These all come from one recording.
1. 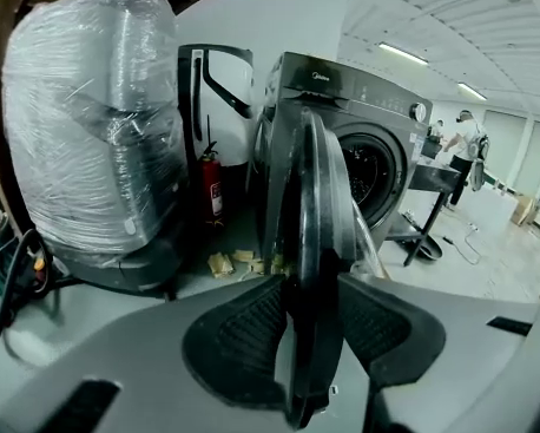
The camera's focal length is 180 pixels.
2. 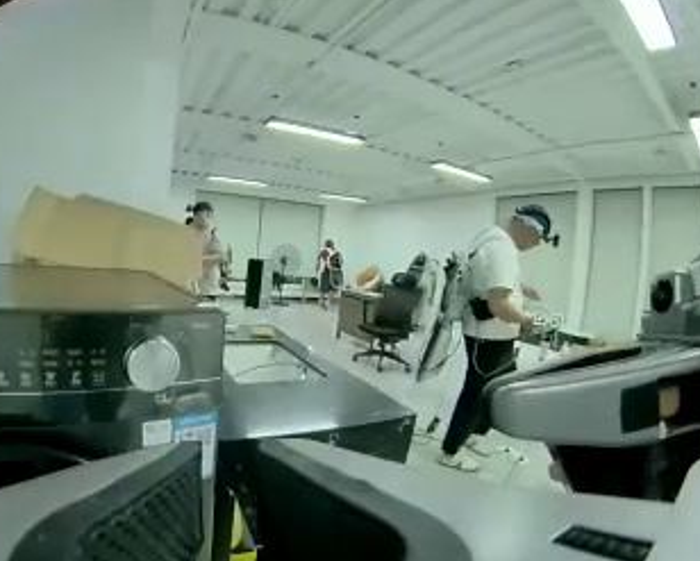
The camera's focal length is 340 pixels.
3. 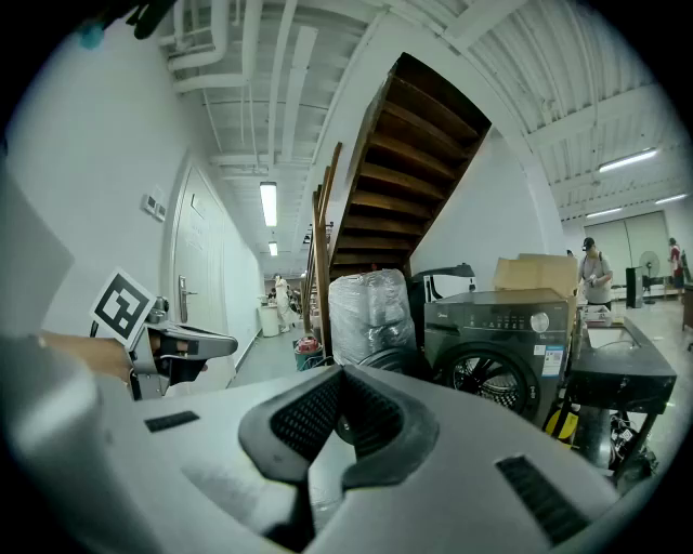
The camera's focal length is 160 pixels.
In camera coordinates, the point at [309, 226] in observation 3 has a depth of 128.0 inches.
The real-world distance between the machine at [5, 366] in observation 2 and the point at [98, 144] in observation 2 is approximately 54.8 inches.
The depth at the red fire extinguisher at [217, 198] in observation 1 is 37.2 inches.
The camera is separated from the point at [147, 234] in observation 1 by 23.3 inches.
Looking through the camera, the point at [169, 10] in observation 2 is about 58.3 inches away.
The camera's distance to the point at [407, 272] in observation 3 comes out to 95.5 inches.
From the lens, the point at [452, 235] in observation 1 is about 57.0 inches away.
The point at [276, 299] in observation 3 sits 157.3 inches from the camera.
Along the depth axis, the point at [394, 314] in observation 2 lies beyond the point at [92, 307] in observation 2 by 153.4 inches.
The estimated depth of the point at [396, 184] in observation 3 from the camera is 55.2 inches.
